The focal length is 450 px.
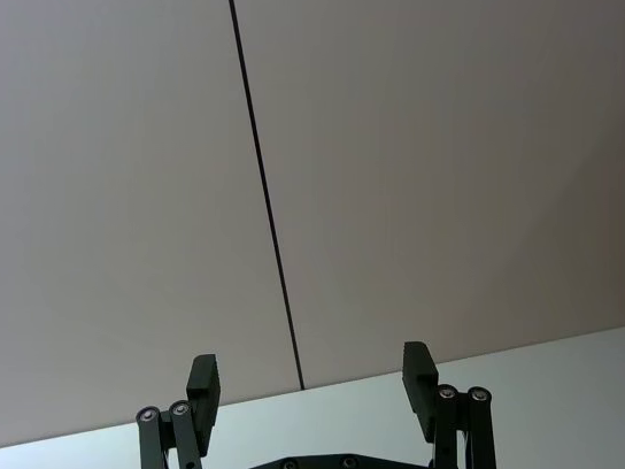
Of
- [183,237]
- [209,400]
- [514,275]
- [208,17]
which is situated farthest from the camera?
[514,275]

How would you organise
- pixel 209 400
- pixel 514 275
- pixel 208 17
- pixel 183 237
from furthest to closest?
pixel 514 275 → pixel 183 237 → pixel 208 17 → pixel 209 400

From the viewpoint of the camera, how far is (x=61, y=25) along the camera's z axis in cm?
35.5

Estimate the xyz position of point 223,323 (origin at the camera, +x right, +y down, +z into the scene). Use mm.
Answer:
(-96, 96, 484)

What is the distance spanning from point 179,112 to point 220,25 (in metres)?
0.080

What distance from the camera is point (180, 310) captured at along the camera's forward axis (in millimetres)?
472

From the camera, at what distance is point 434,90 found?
1.331 ft

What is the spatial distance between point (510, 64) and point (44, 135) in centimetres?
41.6

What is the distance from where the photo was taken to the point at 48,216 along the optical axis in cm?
41.6

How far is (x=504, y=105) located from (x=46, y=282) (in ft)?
1.548

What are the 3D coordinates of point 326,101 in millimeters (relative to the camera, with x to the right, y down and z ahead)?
(13, -118, 402)

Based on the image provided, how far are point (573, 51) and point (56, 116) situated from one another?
456mm

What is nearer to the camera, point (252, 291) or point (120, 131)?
point (120, 131)

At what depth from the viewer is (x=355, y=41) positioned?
0.383 meters

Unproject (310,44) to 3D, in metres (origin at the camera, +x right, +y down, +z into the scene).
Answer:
(-0.002, -0.161, 0.381)

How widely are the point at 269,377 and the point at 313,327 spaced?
8.3 cm

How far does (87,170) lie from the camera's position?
0.403m

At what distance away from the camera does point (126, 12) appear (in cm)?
35.7

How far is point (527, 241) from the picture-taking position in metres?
0.480

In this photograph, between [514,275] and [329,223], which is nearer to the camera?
[329,223]

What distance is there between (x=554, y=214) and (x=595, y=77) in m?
0.134

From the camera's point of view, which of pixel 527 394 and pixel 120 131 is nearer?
pixel 120 131

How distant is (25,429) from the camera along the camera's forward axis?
0.502 metres
